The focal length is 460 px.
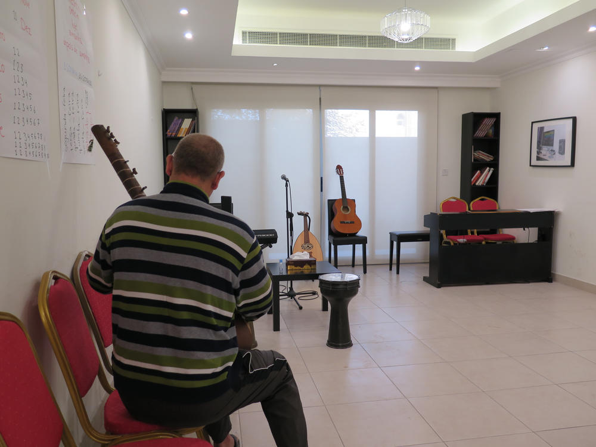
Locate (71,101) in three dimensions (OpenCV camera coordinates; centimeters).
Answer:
(-102, -55, 209)

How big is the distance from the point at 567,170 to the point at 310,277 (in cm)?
354

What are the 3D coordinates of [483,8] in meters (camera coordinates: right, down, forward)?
(2.23, -2.58, 5.58)

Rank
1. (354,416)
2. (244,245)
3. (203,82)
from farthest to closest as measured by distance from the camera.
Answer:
1. (203,82)
2. (354,416)
3. (244,245)

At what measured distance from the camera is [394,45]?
238 inches

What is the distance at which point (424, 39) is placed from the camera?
606 centimetres

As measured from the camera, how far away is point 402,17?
4.45m

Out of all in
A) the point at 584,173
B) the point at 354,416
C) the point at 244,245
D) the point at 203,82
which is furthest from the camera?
the point at 203,82

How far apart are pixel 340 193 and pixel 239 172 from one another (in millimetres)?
1492

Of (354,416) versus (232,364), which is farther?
(354,416)

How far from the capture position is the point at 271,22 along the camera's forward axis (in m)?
5.83

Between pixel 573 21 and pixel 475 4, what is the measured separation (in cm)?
140

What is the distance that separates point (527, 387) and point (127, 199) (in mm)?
3083

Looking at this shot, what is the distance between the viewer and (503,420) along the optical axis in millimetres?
2490

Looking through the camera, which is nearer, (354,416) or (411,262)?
(354,416)

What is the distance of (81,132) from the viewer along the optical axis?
2.23 metres

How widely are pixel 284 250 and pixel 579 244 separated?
3.67 meters

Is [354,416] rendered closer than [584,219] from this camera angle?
Yes

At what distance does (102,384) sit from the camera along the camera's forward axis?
1.89 meters

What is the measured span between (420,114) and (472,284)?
272 centimetres

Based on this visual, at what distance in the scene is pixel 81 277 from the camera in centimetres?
198

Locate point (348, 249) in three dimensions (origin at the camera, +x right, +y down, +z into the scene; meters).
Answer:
(0.75, 0.39, 6.92)

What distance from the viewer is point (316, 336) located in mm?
3844
